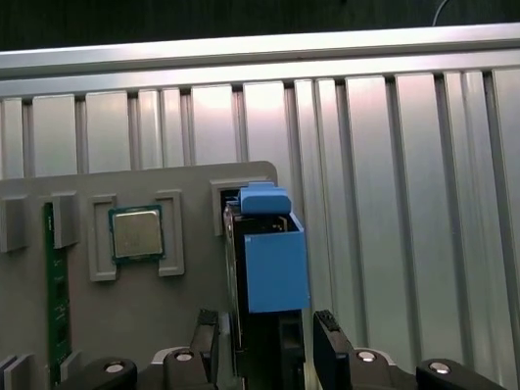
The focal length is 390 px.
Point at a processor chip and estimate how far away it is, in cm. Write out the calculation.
Position in the image: (135, 225)
Opposite edges: (134, 207), (138, 260)
Size in pixels = sqrt((138 - 134)**2 + (260 - 207)**2) = 53 px
True size ~ 3.6 cm
Distance = focal length * true size / size in pixels = 390 * 3.6 / 53 = 26.5 cm
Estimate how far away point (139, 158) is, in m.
0.285
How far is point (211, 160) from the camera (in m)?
0.287
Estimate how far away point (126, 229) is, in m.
0.262
